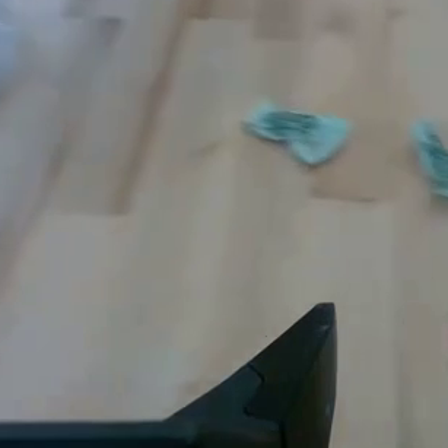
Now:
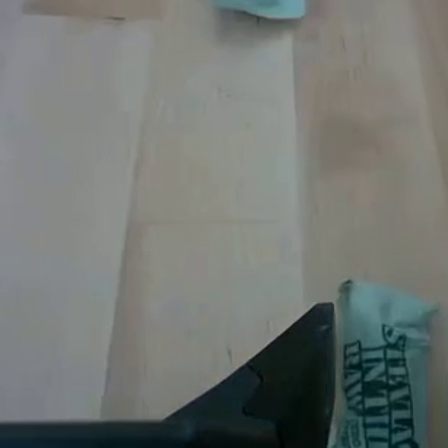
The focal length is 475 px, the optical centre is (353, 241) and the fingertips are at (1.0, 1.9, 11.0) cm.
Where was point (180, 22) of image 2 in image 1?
[408, 202]
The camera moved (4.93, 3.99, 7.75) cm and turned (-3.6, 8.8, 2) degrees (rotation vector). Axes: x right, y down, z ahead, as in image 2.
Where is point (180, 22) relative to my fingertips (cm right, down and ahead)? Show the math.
In image 1: (408, 202)
Lens distortion: small
Without the rotation = (408, 202) rotated by (3.6, -8.8, -2) degrees = (333, 171)
Disparity in x = 333 - 180 = 153 px
Pixels from centre = 333 - 353 = -20 px
Depth = (focal length * move right - pixels from centre * move ahead) / disparity = (475 * 4.93 - (-20) * 7.75) / 153 = (2341.75 - (-155)) / 153 = 2496.75 / 153 = 16.3 cm
Right of the camera = (x - centre x) * depth / focal length = (180 - 353) * 16.3 / 475 = -5.9 cm
Down from the camera = (y - centre y) * depth / focal length = (22 - 241) * 16.3 / 475 = -7.5 cm
Offset = (right, down, depth) - fingertips = (-5.9, -7.5, 16.3) - (1.0, 1.9, 11.0) = (-6.9, -9.4, 5.3) cm
If I closed now, would that point be between the fingertips? no
